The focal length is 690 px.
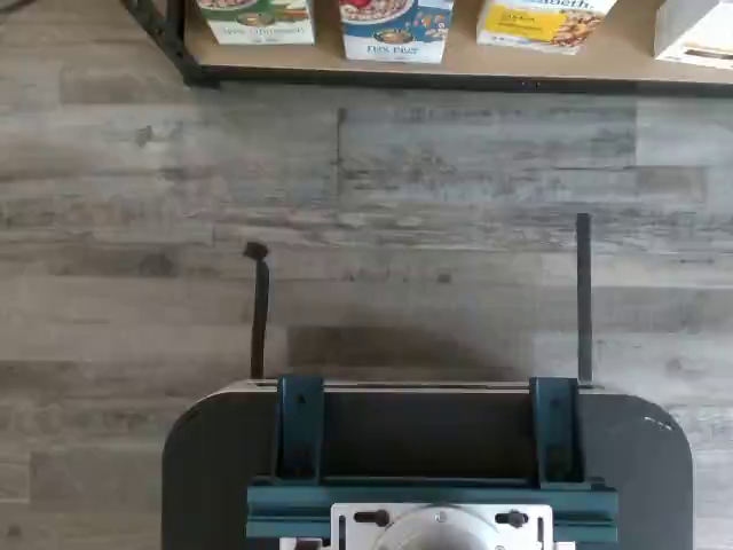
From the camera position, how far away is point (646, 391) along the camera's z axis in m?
0.977

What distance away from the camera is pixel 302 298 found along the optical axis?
0.990 m

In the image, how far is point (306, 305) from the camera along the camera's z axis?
3.247ft

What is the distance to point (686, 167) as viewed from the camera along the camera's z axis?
0.983 meters

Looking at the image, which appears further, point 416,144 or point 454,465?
point 416,144

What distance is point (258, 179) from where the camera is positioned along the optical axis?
993 mm

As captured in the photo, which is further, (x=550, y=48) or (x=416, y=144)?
(x=416, y=144)

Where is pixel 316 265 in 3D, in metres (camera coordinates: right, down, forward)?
(-0.086, -0.032, 0.989)

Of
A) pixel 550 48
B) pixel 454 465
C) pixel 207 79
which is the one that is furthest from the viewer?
pixel 207 79

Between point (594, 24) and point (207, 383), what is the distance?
691 millimetres

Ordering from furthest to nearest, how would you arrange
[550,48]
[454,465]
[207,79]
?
[207,79]
[550,48]
[454,465]

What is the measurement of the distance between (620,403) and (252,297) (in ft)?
1.773

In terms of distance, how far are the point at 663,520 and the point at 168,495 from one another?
0.462 m

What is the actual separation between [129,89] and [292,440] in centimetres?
62.7

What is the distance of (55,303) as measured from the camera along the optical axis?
0.998 m

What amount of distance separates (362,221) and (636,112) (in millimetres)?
418

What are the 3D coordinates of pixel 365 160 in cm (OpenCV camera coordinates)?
(-1.5, -18.1, 98.9)

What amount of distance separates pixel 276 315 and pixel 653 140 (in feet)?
1.940

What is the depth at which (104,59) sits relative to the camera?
3.291 feet

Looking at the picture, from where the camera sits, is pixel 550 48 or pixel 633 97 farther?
pixel 633 97

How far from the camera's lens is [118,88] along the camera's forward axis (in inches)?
39.42

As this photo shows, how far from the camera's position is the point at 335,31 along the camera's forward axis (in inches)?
36.00

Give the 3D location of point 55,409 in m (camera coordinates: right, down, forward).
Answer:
(-0.459, 0.174, 0.995)
